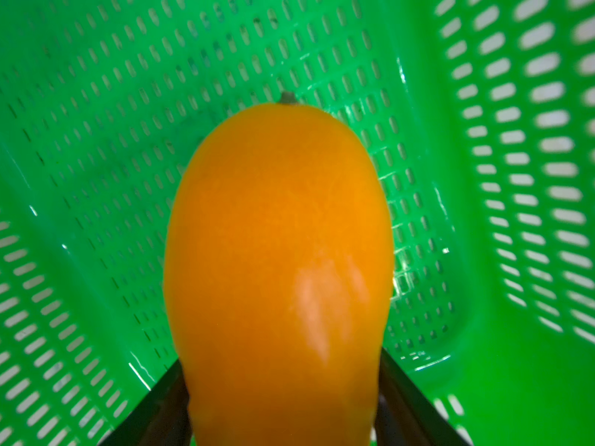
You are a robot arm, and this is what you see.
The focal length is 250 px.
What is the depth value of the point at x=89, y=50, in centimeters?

11.3 cm or so.

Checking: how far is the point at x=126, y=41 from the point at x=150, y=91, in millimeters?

Just about 23 mm.

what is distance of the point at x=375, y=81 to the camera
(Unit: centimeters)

The point at x=375, y=81 sits about 11.5 cm away.

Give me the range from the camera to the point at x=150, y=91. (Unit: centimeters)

11.7 cm, roughly.

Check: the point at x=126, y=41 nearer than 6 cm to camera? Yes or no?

no

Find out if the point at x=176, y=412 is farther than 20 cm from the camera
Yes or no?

no

